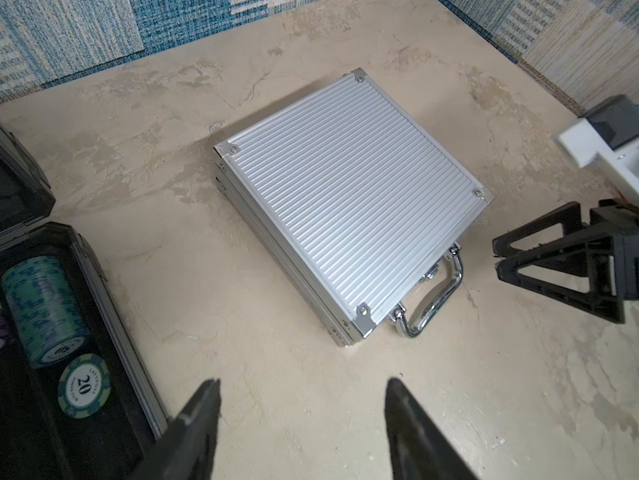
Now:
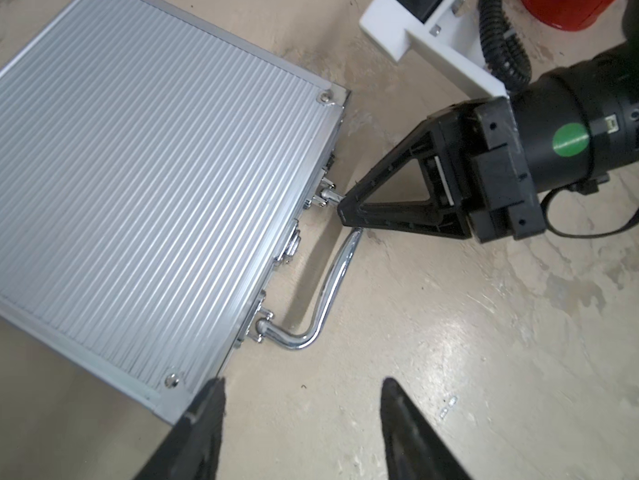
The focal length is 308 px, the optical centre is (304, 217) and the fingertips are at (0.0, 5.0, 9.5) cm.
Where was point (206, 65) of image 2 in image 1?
[410, 144]
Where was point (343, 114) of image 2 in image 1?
[484, 208]
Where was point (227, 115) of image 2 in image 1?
[416, 178]
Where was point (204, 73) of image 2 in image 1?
[407, 148]
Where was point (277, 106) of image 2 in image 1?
[447, 185]
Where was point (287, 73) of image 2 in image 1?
[456, 168]
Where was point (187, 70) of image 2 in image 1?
[398, 143]
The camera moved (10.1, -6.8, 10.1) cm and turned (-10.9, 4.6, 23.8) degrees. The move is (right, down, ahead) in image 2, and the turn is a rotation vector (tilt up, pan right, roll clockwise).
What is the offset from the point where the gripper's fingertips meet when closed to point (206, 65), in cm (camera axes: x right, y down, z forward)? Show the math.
Same point in image 1: (410, 144)
Lens distortion: small
Corrected for the turn = (410, 144) rotated by (10.9, -4.6, -23.8) degrees = (338, 47)
Parallax in x = 338 - 206 = 132 px
Pixels from centre = 338 - 304 = 34 px
Depth = (focal length × move right - pixels from centre × move ahead) / parallax = (308 × 10.1 - 34 × 10.1) / 132 = (3110.8 - 343.4) / 132 = 2767.4 / 132 = 21.0 cm
Right of the camera ≈ -6.6 cm
Down from the camera ≈ -9.7 cm
From the fingertips = (right, down, depth) - fingertips = (-6.6, -9.7, 21.0) - (0.0, 5.0, 9.5) = (-6.6, -14.7, 11.5) cm
If I closed now, would that point be between the fingertips? no
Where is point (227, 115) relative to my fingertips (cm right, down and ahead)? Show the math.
Same point in image 1: (416, 178)
Lens distortion: small
Corrected for the turn = (416, 178) rotated by (10.9, -4.6, -23.8) degrees = (357, 80)
Parallax in x = 357 - 227 = 130 px
Pixels from centre = 357 - 304 = 53 px
Depth = (focal length × move right - pixels from centre × move ahead) / parallax = (308 × 10.1 - 53 × 10.1) / 130 = (3110.8 - 535.3) / 130 = 2575.5 / 130 = 19.8 cm
Right of the camera ≈ -4.9 cm
Down from the camera ≈ -6.2 cm
From the fingertips = (right, down, depth) - fingertips = (-4.9, -6.2, 19.8) - (0.0, 5.0, 9.5) = (-4.9, -11.2, 10.3) cm
If I closed now, would that point be between the fingertips? no
